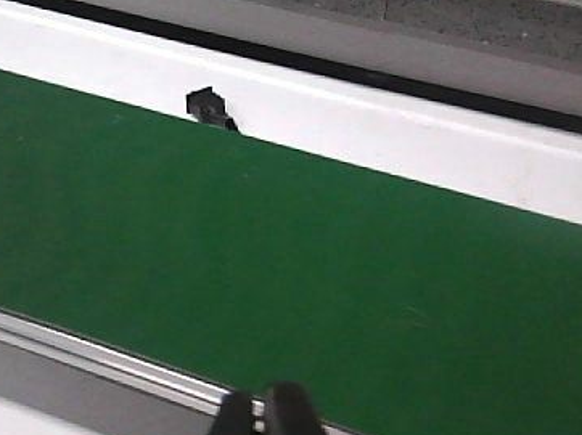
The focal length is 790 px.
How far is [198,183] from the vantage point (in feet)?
1.258

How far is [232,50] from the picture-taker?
0.600 meters

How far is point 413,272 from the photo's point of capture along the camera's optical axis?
35.0 centimetres

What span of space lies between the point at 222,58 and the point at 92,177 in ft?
0.775

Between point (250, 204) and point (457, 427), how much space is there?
141 mm

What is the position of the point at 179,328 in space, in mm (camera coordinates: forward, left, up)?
(319, 45, -45)

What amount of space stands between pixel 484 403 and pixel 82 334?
0.520 ft

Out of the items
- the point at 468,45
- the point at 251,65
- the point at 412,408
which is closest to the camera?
the point at 412,408

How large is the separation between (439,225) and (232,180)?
0.101 m

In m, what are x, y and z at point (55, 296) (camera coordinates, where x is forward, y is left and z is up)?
(0.326, 0.098, -0.033)

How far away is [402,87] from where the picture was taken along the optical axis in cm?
57.3

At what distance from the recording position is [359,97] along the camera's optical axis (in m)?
0.566

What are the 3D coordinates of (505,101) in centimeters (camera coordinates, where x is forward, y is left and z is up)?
(55.8, -14.8, 8.0)

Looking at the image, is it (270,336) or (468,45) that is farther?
(468,45)

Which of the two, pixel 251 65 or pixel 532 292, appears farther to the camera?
pixel 251 65

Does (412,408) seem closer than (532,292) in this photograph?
Yes

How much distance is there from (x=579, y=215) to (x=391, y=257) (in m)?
0.187

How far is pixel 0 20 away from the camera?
2.007 ft

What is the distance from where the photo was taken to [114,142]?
1.318ft

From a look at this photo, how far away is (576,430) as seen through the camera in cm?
29.8

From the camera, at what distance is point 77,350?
31.6 centimetres

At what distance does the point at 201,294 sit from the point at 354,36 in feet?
0.944

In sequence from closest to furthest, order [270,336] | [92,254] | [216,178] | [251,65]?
[270,336]
[92,254]
[216,178]
[251,65]
